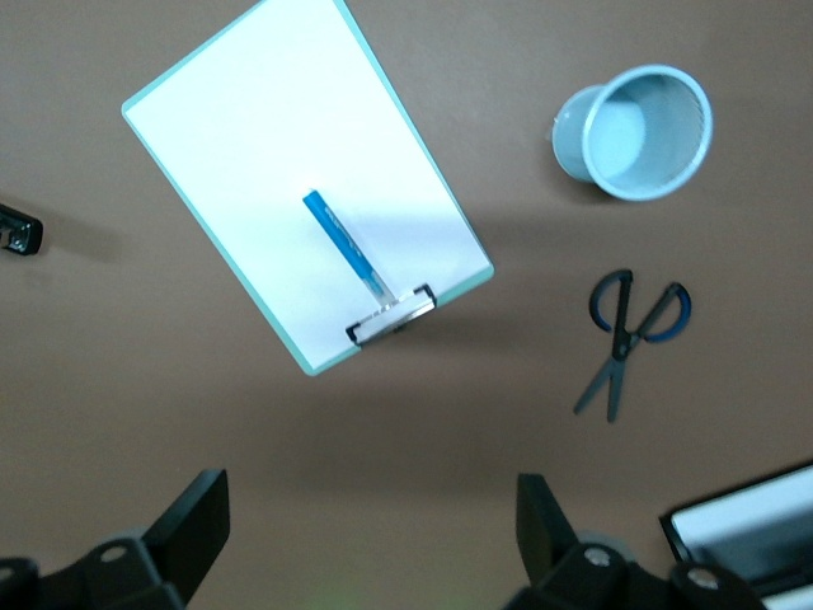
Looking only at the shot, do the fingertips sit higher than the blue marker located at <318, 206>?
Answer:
No.
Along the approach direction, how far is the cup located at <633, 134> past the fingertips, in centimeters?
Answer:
Approx. 28.3 centimeters.
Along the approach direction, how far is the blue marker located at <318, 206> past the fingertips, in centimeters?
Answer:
Approx. 30.1 centimeters.
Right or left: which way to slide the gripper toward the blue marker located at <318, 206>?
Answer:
Left.
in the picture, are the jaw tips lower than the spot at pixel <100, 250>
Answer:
Yes.
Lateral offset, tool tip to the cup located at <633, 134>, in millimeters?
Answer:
208 millimeters right.
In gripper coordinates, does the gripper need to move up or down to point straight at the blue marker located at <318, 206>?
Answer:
Up.
